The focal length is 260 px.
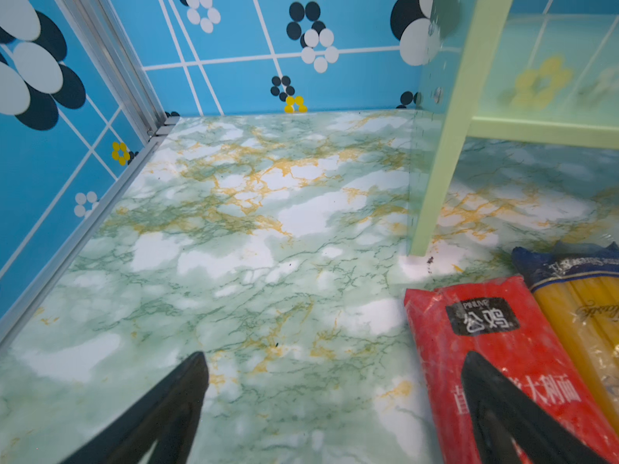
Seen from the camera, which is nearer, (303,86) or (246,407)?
(246,407)

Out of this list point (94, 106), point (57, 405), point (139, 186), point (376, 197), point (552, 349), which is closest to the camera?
point (552, 349)

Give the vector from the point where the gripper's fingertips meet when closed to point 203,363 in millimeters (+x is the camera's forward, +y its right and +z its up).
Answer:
(4, -46, 0)

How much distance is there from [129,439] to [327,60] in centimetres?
42.7

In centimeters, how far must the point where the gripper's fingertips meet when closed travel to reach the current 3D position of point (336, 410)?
8.7

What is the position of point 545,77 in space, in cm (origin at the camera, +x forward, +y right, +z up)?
(13.9, 14.0, 8.6)

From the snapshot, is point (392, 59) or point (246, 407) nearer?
point (246, 407)

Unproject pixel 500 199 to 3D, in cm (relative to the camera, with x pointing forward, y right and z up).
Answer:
(25.3, 19.7, 3.2)

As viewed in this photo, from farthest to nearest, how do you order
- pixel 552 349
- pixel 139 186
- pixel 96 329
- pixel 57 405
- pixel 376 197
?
pixel 139 186 > pixel 376 197 > pixel 96 329 > pixel 57 405 > pixel 552 349

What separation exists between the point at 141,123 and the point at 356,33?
351 millimetres

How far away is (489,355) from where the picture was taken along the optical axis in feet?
0.466

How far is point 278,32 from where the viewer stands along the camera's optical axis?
35.6cm

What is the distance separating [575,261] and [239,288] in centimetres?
25.2

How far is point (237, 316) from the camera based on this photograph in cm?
20.6

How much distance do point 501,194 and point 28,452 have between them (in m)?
0.402

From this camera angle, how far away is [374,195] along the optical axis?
272 millimetres

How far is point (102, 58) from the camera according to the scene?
0.363 metres

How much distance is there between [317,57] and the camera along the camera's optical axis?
37.5cm

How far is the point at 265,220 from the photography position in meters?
0.264

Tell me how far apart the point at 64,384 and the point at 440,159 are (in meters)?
0.274

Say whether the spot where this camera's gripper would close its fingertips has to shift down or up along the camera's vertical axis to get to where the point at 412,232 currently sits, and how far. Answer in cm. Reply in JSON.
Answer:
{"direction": "up", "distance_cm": 4.5}

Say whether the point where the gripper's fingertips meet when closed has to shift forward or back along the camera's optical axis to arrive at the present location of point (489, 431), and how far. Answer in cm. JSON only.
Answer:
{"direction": "back", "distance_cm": 1.7}

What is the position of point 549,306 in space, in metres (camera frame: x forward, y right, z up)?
(0.167, 0.163, -0.047)

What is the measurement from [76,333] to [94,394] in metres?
0.052

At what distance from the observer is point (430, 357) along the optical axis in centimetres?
15.6

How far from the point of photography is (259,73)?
395mm

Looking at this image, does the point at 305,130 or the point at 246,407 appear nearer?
the point at 246,407
